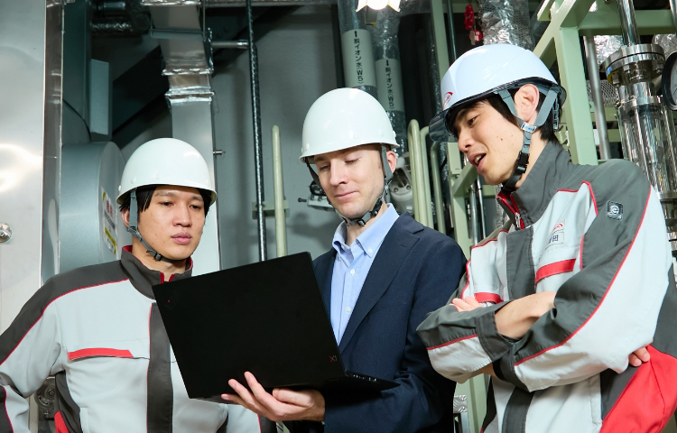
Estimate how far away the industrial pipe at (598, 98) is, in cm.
201.4
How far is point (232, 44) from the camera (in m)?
4.14
